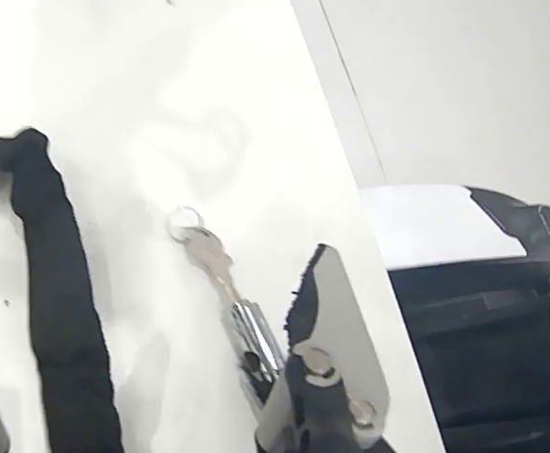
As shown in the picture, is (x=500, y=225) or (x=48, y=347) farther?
(x=500, y=225)

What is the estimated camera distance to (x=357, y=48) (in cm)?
147.1

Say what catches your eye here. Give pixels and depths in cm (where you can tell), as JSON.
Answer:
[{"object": "small silver key", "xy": [211, 253], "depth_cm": 25.8}, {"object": "black fabric-sleeved chain lock", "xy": [64, 319]}]

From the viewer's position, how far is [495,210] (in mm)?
823

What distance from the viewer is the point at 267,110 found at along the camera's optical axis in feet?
1.068

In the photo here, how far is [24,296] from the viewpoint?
0.196 m

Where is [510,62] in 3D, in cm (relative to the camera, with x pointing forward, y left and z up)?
(185.0, -79.7, 56.8)

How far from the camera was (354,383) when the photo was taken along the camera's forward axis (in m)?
0.092

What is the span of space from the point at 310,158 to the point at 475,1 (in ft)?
6.284

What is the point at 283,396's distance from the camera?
0.284ft

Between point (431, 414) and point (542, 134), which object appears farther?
point (542, 134)

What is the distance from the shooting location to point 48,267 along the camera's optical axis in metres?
0.191

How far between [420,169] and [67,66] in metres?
1.226

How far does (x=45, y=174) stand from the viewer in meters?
0.207

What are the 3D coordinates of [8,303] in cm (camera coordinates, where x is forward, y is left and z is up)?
(19.1, 12.4, -3.7)

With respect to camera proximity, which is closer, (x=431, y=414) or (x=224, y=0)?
(x=431, y=414)

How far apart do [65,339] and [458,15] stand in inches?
76.88

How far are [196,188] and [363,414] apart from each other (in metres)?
0.201
